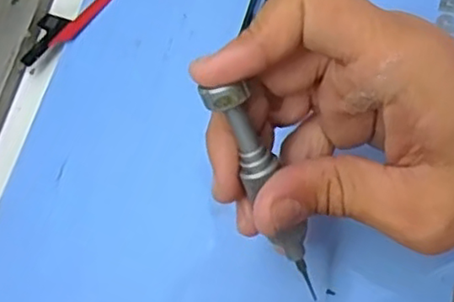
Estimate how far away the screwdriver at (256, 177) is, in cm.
24.5
